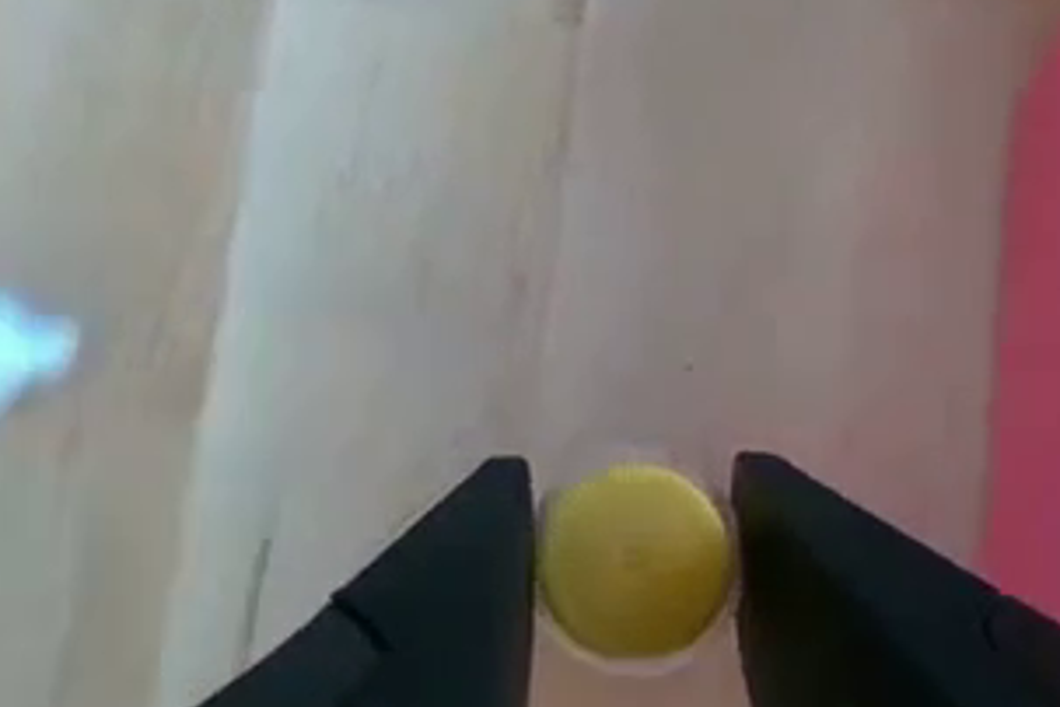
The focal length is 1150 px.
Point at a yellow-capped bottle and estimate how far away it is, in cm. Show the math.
Position in the image: (631, 558)
Edges: (636, 463), (636, 670)
Apparent span = 670 - 463 = 207 px
Actual span ~ 1.6 cm
Depth = focal length * actual span / apparent span = 1150 * 1.6 / 207 = 8.9 cm
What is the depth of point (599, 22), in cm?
16.9
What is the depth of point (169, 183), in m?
0.17
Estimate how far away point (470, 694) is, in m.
0.07
